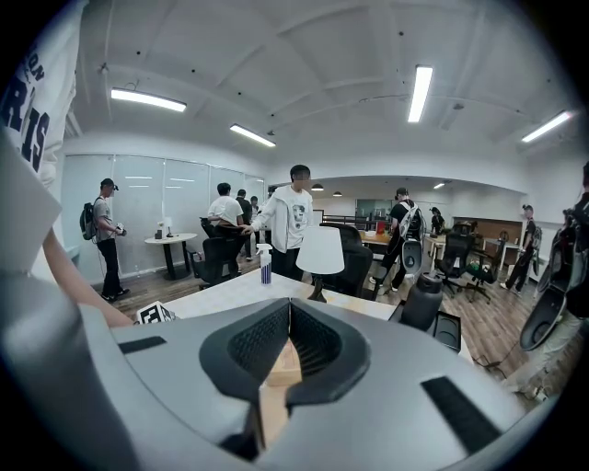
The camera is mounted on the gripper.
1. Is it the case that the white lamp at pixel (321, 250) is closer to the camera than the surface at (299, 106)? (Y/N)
Y
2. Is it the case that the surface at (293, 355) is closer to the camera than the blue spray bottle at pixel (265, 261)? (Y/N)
Y
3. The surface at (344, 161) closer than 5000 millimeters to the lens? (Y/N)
Y
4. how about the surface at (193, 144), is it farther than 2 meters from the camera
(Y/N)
Y
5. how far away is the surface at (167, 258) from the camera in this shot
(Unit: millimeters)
1970
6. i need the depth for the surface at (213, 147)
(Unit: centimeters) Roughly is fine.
298
